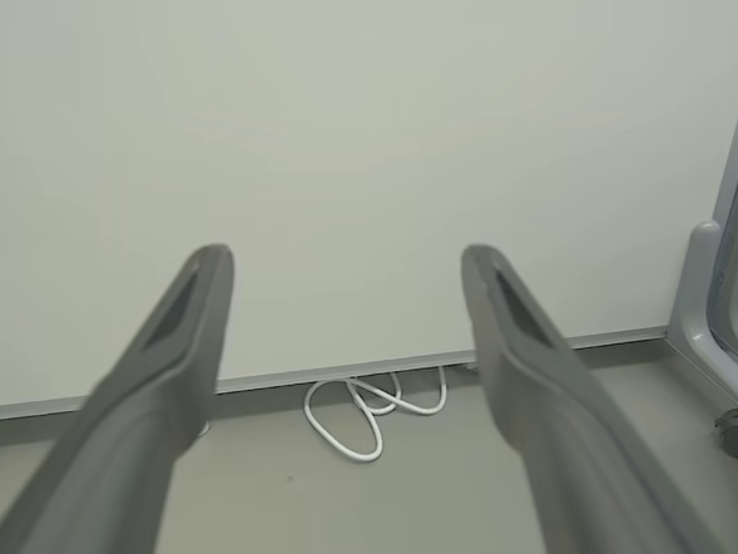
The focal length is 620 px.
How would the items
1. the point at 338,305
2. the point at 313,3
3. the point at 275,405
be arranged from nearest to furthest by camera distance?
1. the point at 313,3
2. the point at 338,305
3. the point at 275,405

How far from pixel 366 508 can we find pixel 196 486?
0.668 ft

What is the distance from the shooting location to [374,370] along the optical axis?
0.817 meters

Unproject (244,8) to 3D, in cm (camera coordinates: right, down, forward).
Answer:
(-11.9, -25.9, 56.6)

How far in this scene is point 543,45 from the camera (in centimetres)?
63.7

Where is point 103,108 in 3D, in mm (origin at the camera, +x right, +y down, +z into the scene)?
(-263, -167, 591)

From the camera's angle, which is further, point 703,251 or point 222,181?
point 703,251

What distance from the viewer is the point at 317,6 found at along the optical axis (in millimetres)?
577

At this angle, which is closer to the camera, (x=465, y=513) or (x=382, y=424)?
(x=465, y=513)

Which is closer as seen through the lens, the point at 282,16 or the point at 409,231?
the point at 282,16

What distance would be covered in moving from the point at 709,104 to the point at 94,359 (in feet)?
2.606

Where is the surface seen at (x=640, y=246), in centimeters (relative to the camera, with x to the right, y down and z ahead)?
(35.6, -4.1, 79.8)

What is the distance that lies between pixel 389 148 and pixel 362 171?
0.038 m

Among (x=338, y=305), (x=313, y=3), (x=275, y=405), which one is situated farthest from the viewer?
(x=275, y=405)

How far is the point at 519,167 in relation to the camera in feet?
2.315

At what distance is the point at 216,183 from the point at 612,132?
45.8 cm

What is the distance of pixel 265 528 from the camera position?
27.53 inches

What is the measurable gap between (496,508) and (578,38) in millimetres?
533

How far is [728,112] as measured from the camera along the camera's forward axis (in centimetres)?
71.9

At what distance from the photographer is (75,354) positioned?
72.9 cm

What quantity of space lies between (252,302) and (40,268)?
0.234 meters

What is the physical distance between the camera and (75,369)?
2.424ft

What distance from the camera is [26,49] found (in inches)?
21.67
